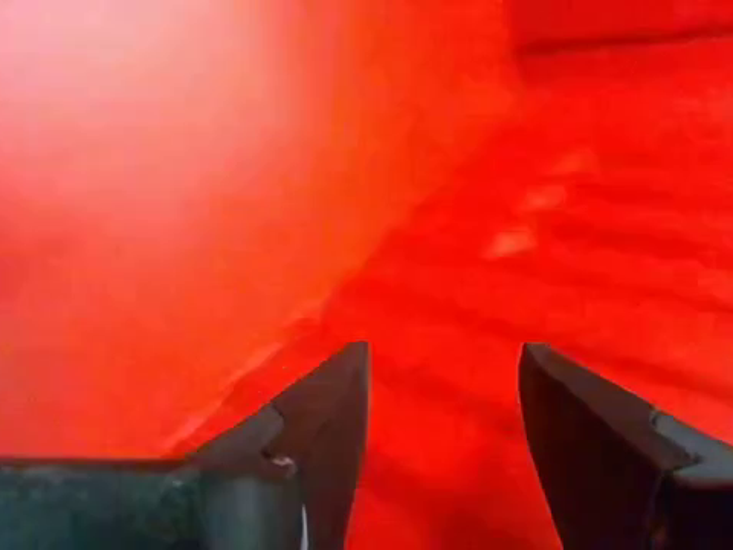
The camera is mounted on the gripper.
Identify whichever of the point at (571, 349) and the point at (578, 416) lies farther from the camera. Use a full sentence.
Between the point at (578, 416) and the point at (571, 349), the one that lies farther from the camera is the point at (571, 349).

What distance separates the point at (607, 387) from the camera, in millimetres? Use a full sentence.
The photo places the point at (607, 387) at a depth of 80 mm.

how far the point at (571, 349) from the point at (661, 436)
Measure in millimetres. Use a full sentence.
As the crow flies, the point at (571, 349) to the point at (661, 436) is 81 mm.

